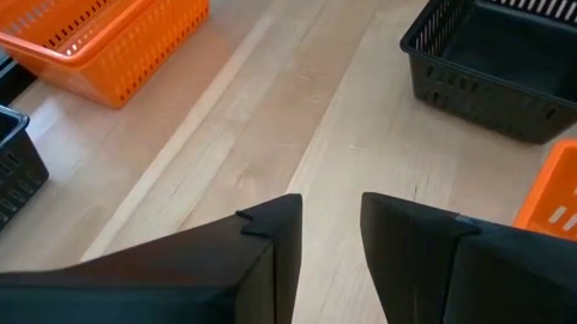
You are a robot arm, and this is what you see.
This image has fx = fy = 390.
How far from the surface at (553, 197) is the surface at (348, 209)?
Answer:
106 mm
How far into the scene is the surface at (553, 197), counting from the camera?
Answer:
194 mm
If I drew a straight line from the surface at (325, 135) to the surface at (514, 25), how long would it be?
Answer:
186 mm
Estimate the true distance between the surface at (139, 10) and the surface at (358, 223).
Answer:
208 mm
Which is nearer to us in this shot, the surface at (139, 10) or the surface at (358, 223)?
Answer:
The surface at (358, 223)
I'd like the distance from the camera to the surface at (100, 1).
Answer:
365 mm
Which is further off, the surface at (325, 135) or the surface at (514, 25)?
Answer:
The surface at (514, 25)
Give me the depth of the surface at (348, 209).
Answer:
229 mm
